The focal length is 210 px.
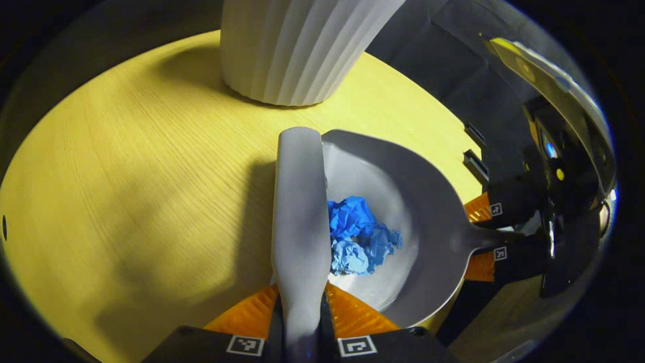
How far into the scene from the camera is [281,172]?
0.451 feet

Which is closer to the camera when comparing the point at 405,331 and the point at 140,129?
the point at 405,331

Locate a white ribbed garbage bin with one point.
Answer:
[303,24]

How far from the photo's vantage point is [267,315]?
3.57 inches

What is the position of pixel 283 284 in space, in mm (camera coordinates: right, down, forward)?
(-21, 65, 102)

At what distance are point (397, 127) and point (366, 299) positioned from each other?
313 mm

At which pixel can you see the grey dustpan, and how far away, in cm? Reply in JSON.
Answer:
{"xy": [414, 226], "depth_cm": 22.1}

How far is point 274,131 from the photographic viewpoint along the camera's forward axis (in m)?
0.245

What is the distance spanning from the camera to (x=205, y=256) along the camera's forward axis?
149 mm

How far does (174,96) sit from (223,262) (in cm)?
26.7

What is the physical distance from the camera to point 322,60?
203mm

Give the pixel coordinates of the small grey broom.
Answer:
(299,213)

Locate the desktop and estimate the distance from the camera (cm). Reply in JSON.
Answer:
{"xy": [134, 168], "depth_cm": 15.8}

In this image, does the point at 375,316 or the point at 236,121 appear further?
the point at 236,121

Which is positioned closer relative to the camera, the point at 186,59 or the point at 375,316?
the point at 375,316

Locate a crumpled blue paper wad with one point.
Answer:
(359, 236)

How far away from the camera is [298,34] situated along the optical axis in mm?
160

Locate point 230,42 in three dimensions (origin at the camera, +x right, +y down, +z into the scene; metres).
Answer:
(-0.102, -0.190, 0.176)

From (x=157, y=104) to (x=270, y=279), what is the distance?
297 mm

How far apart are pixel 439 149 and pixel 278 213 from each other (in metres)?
0.375

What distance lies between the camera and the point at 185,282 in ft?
0.426

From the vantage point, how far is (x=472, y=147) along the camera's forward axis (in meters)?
0.462
